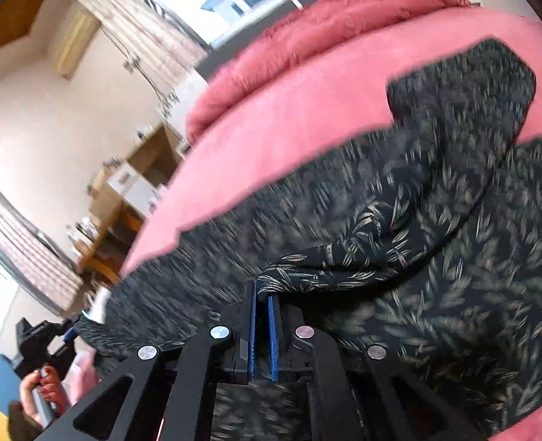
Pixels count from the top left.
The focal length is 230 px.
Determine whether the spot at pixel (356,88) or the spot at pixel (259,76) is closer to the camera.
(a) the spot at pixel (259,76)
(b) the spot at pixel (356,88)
b

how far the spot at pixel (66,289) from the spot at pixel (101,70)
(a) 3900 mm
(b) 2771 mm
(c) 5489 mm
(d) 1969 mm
d

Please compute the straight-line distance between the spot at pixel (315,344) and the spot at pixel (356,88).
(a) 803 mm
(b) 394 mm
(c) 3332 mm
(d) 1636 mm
b

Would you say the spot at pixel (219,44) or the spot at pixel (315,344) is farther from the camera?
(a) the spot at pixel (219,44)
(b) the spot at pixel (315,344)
a

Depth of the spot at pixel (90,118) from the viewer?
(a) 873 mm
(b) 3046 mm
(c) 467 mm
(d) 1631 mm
d

